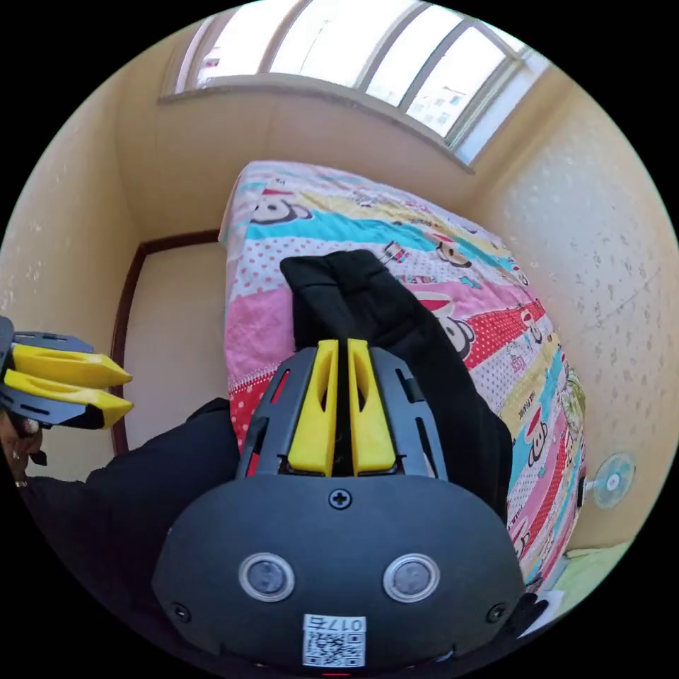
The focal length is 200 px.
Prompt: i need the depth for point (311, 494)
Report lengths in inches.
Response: 1.8 inches

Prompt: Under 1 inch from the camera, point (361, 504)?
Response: No

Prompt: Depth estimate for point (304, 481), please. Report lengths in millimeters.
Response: 48 millimeters

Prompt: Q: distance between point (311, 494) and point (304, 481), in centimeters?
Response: 0.5 centimeters

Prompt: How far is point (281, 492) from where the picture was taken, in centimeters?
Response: 4.5 centimeters

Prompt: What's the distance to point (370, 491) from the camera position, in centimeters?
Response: 4.5 centimeters

